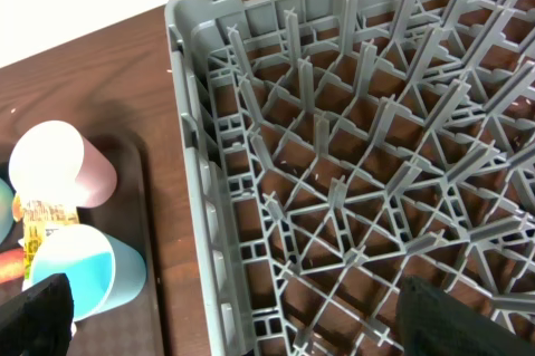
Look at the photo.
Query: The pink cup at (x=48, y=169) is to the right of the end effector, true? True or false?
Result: False
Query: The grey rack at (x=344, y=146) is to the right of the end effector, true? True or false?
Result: True
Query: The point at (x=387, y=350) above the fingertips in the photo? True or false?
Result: False.
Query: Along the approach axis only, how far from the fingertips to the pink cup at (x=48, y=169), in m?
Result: That'd be 0.259 meters.
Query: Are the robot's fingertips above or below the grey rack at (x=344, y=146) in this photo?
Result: The robot's fingertips appear below the grey rack at (x=344, y=146) in the photo.
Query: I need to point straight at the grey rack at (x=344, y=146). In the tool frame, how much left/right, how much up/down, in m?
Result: Move 0.101 meters to the right and 0.053 meters down.
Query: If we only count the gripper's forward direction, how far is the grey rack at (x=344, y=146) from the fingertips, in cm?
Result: Roughly 26.3 centimeters.
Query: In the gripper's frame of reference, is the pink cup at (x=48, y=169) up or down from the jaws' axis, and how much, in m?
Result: The up/down move of the end effector in its own frame that lines it up with the pink cup at (x=48, y=169) is 0.076 meters down.
